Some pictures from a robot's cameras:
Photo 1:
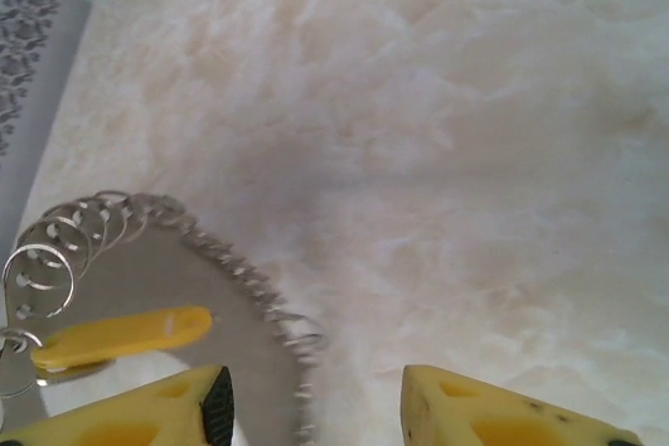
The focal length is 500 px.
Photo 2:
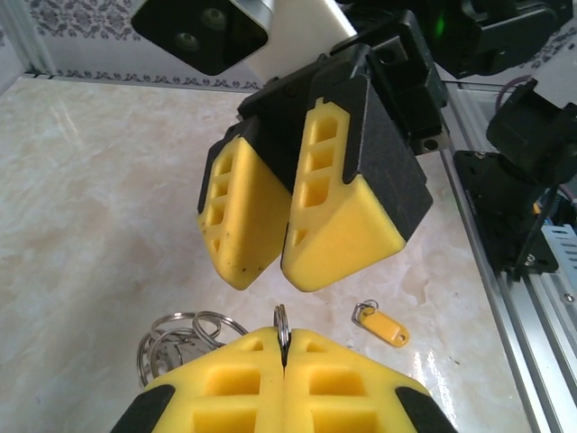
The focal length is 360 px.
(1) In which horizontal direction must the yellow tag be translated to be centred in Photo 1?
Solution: right
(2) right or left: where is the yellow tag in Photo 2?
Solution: right
